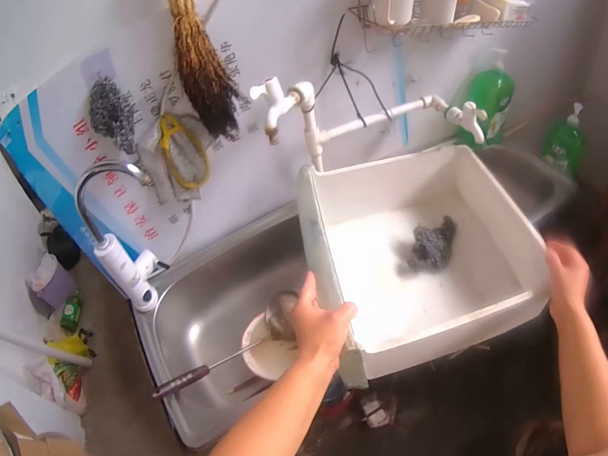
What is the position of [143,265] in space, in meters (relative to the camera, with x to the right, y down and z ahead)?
(-0.319, 0.069, 0.639)

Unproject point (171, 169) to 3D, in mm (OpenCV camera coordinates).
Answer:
(-243, -101, 598)

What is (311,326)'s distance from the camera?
1.298 ft

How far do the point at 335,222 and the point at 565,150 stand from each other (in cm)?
66.9

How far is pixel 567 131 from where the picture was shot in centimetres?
74.4

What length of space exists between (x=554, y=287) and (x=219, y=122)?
553 mm

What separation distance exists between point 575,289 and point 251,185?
63.5 cm

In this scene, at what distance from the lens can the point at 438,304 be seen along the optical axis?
1.855 ft

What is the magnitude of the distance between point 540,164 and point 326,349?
799 millimetres

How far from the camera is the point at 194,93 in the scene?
51.7cm

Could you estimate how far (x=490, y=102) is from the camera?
0.792 meters

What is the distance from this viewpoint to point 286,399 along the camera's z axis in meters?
0.361

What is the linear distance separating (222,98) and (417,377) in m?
1.197

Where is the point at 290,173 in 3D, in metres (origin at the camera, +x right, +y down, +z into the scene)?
(-0.030, -0.114, 0.745)

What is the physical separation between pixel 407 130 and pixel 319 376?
65.4cm

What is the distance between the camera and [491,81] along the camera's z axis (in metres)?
0.761

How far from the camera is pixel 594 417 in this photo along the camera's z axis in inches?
9.70

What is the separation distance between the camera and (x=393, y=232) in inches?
27.47
